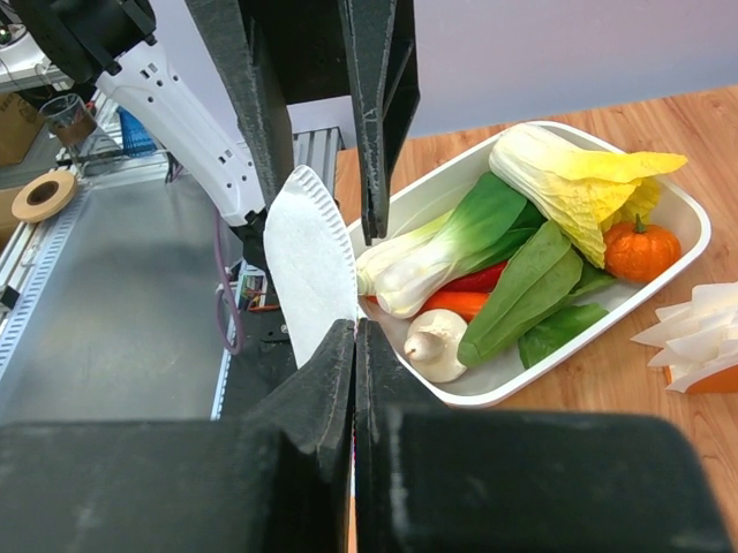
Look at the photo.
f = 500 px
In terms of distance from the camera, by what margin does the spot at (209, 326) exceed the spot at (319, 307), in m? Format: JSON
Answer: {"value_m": 0.508}
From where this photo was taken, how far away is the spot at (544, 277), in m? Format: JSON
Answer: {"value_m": 0.507}
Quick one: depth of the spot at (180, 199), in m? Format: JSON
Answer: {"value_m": 0.823}
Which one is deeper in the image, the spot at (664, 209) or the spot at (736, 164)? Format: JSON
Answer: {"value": "spot at (736, 164)"}
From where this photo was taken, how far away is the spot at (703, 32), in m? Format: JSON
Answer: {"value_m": 0.708}
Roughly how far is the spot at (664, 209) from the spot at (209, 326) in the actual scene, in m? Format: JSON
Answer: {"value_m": 0.568}
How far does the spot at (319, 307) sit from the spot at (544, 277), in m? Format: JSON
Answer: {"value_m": 0.410}
